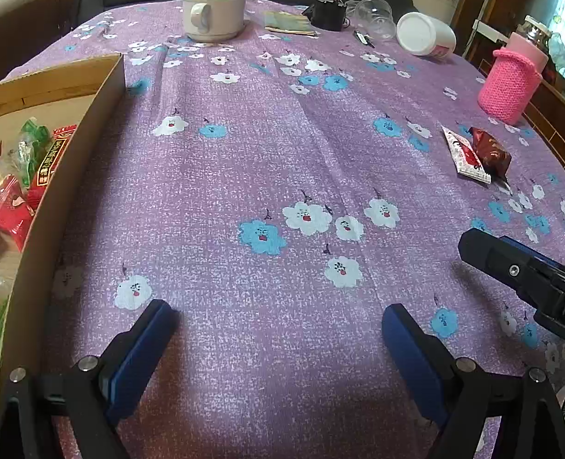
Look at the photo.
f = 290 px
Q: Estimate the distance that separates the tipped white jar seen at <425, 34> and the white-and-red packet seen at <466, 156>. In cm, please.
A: Roughly 31.7 cm
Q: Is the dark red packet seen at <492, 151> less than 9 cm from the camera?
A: Nope
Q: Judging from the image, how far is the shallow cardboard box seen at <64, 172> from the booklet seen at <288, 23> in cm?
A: Roughly 41.4 cm
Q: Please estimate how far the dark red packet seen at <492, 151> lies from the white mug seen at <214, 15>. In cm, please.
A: Roughly 33.4 cm
